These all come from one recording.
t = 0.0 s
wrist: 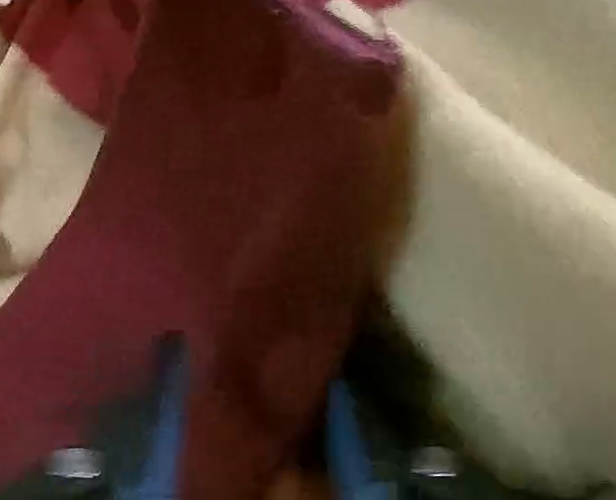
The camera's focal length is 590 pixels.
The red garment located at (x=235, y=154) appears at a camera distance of 11.1 cm.
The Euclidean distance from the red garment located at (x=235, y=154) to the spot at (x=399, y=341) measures 4.7 cm.
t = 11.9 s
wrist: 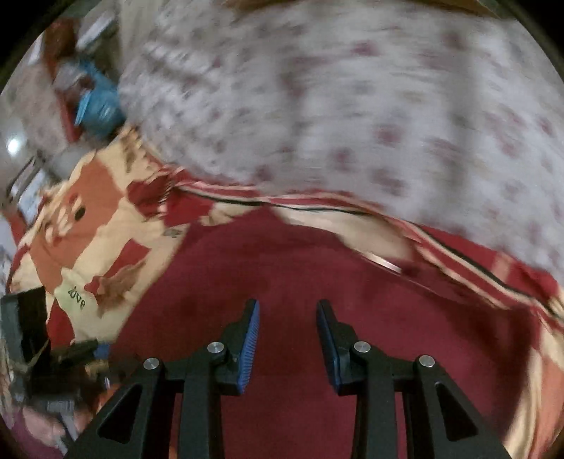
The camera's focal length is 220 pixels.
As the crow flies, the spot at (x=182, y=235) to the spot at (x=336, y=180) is 22.2 cm.
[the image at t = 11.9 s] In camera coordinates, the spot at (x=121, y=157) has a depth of 35.7 cm.
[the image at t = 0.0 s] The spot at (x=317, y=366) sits 10.7 cm from the camera.
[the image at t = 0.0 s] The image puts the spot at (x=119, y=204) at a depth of 14.0 cm.
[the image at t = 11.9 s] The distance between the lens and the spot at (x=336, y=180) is 23.8 cm.
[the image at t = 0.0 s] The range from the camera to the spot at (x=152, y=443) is 8.2 cm.
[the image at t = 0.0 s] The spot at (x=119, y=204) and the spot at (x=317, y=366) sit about 6.7 cm from each other.
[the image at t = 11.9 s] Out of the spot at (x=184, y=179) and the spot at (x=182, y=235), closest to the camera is the spot at (x=182, y=235).
